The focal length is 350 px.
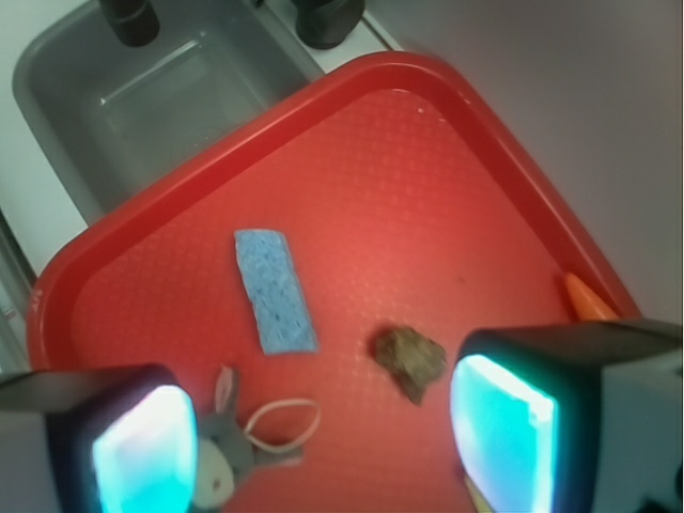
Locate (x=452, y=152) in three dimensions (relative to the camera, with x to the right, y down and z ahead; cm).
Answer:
(7.9, -6.8, 21.7)

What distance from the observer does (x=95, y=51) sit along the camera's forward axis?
0.800 feet

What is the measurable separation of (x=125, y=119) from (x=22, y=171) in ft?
0.282

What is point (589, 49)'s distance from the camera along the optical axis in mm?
148

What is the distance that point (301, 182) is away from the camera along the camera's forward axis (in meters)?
0.210

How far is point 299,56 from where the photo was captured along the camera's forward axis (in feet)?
0.750

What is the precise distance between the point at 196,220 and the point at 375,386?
139mm

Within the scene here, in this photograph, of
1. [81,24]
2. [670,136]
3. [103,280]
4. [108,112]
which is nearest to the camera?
[670,136]

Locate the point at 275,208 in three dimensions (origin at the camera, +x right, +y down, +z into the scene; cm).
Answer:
(-2.9, -3.1, 20.7)

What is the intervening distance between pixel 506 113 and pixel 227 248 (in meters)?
0.183

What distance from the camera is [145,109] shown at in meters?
0.267

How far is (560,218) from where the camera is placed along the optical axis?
201 mm

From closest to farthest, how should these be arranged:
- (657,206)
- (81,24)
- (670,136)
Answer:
(670,136)
(657,206)
(81,24)

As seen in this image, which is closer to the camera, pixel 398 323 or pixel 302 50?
pixel 398 323

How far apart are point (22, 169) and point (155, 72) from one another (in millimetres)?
124

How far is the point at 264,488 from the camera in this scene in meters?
0.183

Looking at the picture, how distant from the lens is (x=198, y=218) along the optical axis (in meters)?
0.204

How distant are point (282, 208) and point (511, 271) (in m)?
0.141

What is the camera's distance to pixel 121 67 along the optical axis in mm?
262

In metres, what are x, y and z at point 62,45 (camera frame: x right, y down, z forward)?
(-0.187, -0.154, 0.228)

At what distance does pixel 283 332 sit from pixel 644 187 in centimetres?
19.4

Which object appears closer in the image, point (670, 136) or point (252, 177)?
point (670, 136)

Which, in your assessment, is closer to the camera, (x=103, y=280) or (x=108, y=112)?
(x=103, y=280)
